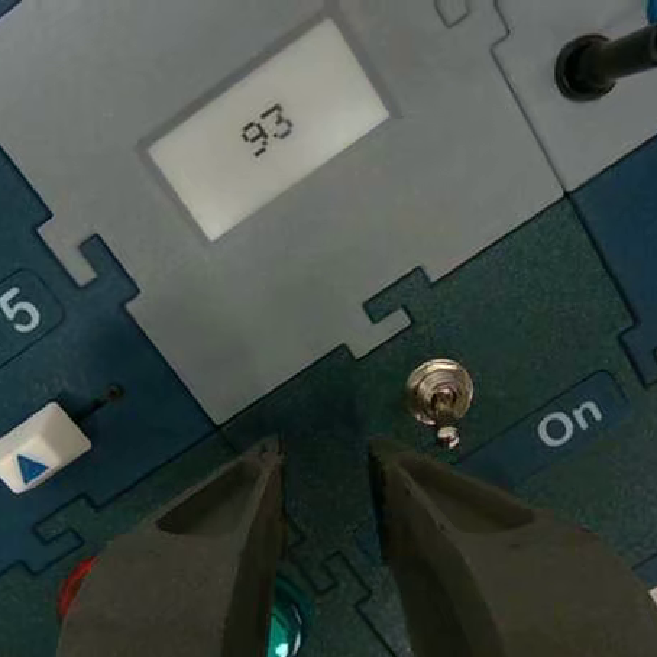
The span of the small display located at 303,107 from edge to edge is 24 millimetres.
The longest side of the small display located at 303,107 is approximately 47 millimetres.
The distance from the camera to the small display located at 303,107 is 134 millimetres.
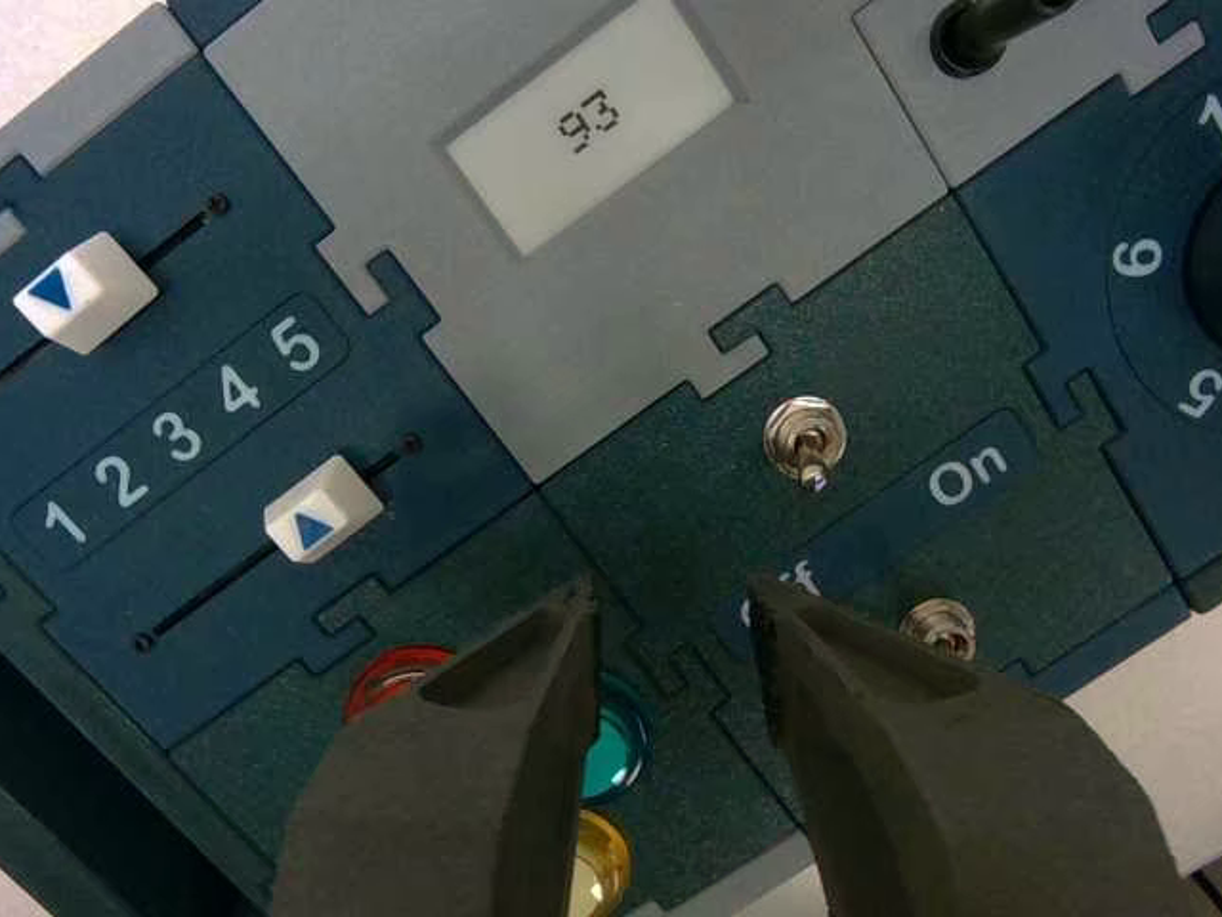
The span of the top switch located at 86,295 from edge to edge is 19 millimetres.
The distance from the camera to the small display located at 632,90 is 148 millimetres.
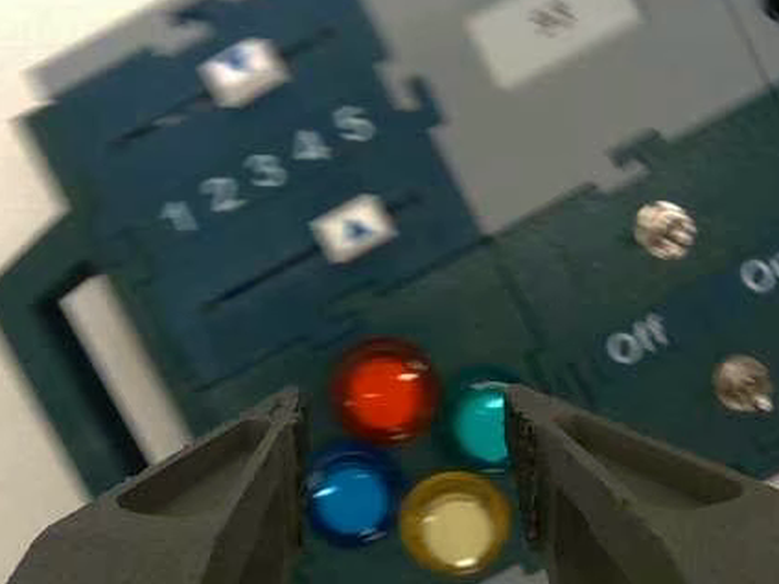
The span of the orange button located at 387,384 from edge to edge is 29 millimetres.
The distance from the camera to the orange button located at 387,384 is 232 millimetres.
